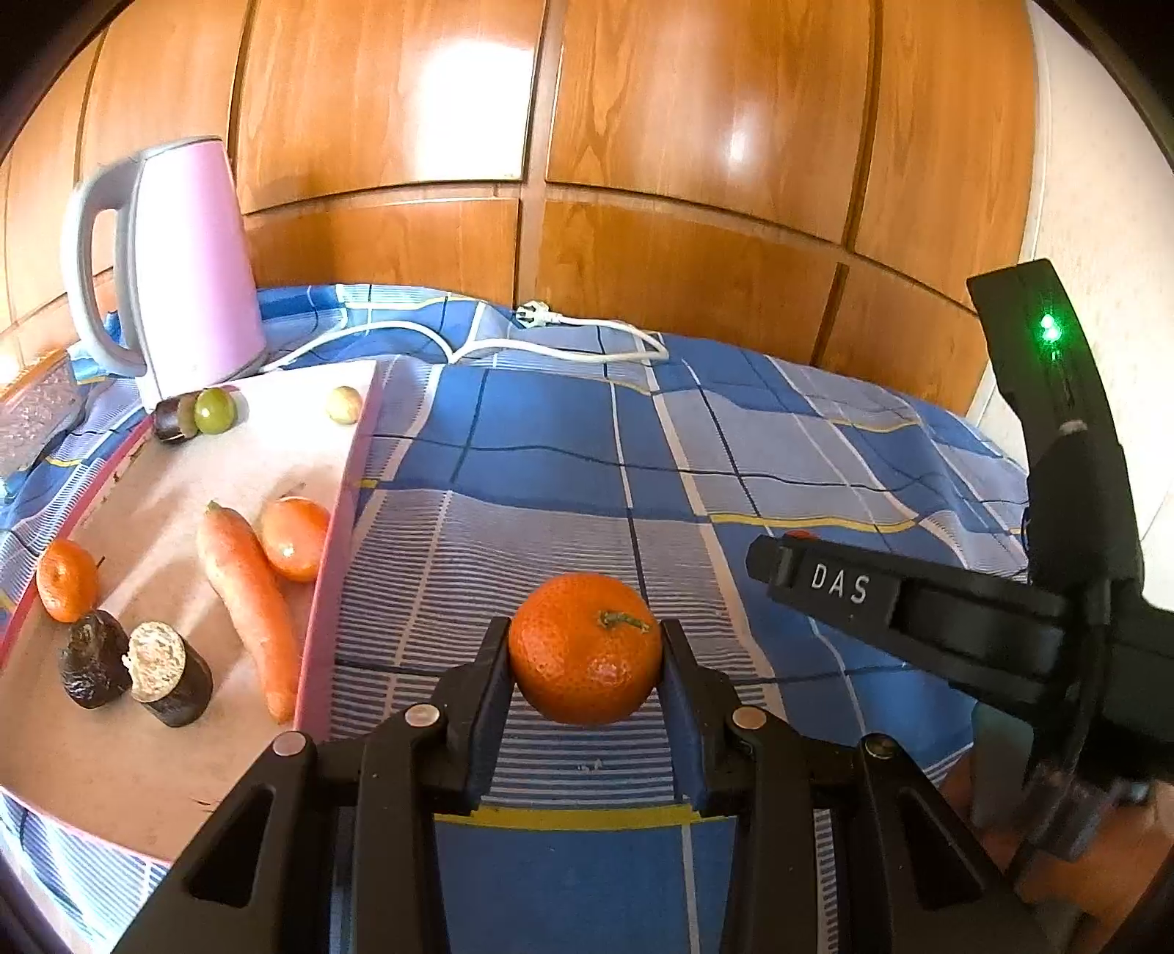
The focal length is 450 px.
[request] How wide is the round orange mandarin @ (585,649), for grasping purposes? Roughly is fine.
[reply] Just about 0.04 m.
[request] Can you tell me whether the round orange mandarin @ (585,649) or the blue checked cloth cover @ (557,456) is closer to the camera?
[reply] Looks like the round orange mandarin.
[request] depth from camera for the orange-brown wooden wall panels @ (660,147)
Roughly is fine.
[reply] Roughly 0.36 m.
